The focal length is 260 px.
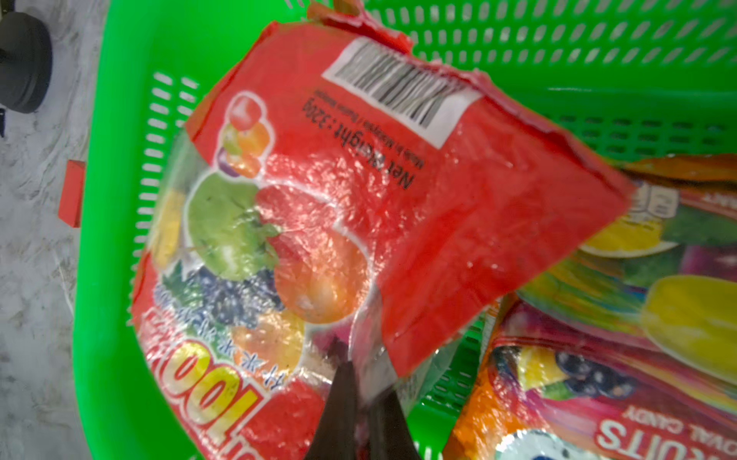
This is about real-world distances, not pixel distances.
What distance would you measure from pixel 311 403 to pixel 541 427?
9.1 centimetres

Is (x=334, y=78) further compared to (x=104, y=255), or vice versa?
(x=104, y=255)

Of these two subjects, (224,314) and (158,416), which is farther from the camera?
(158,416)

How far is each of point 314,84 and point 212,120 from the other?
0.040 m

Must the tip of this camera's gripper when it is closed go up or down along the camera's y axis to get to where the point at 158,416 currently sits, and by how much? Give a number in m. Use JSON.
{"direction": "down", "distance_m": 0.043}

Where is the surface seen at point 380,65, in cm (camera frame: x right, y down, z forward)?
(0.5, -4.7, 8.0)

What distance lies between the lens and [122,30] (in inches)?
4.65

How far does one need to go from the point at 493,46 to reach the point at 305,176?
11.8 cm

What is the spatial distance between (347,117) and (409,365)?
7.2 cm

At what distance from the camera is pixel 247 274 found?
91 mm

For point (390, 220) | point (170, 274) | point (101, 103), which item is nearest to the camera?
point (390, 220)

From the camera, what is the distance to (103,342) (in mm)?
133

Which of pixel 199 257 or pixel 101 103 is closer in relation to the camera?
pixel 199 257

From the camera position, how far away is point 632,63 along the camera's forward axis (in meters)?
0.119

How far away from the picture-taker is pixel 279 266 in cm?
8.8

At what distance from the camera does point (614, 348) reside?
0.092m

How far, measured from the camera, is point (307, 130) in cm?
8.2

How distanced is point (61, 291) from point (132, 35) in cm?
37.0

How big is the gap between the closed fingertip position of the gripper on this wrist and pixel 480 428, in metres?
0.061

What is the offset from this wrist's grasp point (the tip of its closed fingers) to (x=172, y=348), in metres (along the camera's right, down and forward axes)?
(-0.074, -0.008, 0.004)

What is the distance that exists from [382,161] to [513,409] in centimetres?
10.7

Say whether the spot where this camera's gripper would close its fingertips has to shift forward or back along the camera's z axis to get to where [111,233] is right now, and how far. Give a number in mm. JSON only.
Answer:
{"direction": "forward", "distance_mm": 34}

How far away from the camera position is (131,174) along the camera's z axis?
129mm

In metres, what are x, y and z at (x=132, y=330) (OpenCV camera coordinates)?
(-0.127, 0.052, 0.141)

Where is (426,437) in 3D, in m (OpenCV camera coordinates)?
(0.036, 0.113, 0.150)

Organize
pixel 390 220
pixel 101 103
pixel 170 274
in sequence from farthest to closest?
pixel 101 103, pixel 170 274, pixel 390 220

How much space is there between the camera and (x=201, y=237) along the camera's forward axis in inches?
3.68
